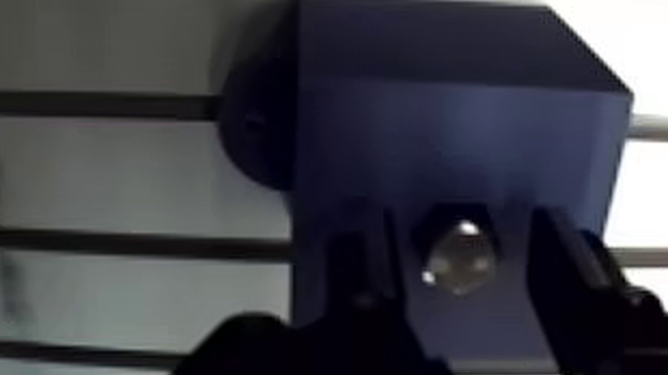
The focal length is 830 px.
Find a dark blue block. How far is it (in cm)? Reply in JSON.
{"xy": [462, 104], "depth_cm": 17.4}
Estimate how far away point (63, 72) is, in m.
0.243
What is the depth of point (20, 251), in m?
0.271
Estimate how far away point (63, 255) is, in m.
0.272
